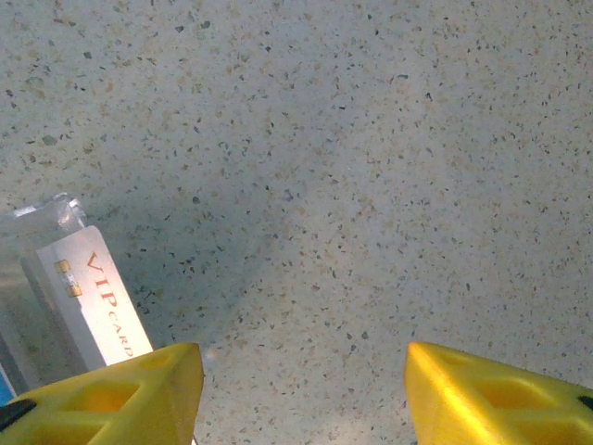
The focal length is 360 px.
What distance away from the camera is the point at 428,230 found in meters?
0.20

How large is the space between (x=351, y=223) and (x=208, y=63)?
10.3 cm

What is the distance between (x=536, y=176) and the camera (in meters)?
0.22

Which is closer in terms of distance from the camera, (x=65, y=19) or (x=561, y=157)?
(x=65, y=19)

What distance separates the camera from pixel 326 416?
0.19 m

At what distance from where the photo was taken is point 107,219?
155 mm

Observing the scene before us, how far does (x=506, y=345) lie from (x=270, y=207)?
0.17 metres

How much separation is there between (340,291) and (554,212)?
153 mm

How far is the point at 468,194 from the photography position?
0.682 feet

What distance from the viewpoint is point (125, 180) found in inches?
6.15

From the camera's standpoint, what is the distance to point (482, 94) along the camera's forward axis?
0.21m

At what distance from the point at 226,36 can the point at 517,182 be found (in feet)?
0.60

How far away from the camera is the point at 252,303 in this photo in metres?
0.17

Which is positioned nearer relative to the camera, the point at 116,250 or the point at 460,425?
the point at 460,425

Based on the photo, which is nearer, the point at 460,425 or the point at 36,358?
the point at 460,425

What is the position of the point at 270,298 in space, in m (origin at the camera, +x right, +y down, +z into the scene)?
(-0.013, 0.035, 0.176)

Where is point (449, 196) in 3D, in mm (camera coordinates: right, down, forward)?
(86, -17, 204)
